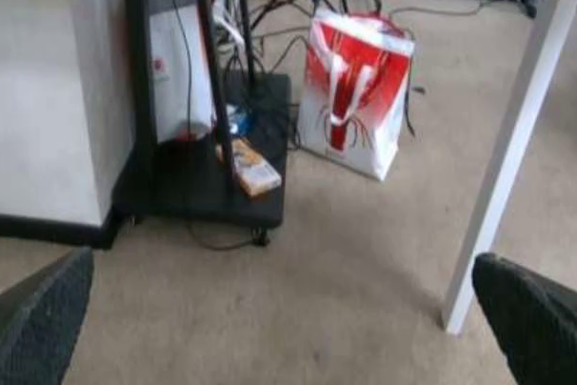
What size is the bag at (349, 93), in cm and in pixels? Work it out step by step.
Real span ≈ 27.8 cm
Opposite edges: (304, 86), (404, 102)
Span in the image = sqrt((404 - 304)^2 + (102 - 86)^2) = 101 px
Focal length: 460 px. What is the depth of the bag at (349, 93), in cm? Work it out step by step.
Depth = focal length * real span / span in the image = 460 * 27.8 / 101 = 126.6 cm
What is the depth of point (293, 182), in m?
1.308
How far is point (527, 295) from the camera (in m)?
0.098
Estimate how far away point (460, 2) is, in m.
2.599
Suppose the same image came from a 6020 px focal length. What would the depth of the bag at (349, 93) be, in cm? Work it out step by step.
Depth = focal length * real span / span in the image = 6020 * 27.8 / 101 = 1657.0 cm
